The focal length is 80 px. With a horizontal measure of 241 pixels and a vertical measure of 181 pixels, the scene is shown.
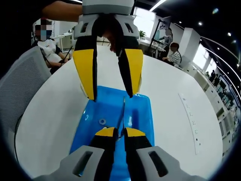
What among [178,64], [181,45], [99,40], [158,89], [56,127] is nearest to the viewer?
[56,127]

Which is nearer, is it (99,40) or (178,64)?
(178,64)

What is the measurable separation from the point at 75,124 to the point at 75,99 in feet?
0.233

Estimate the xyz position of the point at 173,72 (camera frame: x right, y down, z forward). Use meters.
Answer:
(0.416, -0.157, 0.513)

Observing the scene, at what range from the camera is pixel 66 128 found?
130 millimetres

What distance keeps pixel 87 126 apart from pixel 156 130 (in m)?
0.161

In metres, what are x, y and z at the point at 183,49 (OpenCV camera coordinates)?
(2.855, -1.951, 2.411)

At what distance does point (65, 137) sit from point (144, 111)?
18.2 cm

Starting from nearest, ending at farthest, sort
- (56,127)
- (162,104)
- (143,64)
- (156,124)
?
(56,127) < (156,124) < (162,104) < (143,64)

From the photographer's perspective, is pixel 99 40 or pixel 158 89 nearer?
pixel 158 89

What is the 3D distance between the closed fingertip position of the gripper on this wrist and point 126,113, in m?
0.066

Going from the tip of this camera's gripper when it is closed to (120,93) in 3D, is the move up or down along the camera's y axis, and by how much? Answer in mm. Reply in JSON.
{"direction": "up", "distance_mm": 60}

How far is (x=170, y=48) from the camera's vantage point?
1.481m

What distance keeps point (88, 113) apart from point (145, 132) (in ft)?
0.371

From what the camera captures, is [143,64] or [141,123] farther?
[143,64]

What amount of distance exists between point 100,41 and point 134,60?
456.5cm

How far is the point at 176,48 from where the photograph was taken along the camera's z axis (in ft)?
4.467

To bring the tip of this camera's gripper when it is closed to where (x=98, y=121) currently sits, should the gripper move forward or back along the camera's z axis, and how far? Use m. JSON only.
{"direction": "forward", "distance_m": 0.036}

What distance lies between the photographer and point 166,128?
6.96 inches

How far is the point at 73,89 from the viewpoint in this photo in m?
0.209

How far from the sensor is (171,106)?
0.241m

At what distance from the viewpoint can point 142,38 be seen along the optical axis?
235.7cm

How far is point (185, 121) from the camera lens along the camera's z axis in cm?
20.0

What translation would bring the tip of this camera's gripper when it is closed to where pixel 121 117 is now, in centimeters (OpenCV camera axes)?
(-0.2, -0.3, 5.4)

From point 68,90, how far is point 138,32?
229 millimetres

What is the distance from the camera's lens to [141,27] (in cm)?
279.6

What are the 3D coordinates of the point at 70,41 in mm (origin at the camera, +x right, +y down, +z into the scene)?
(-2167, -2171, 2364)
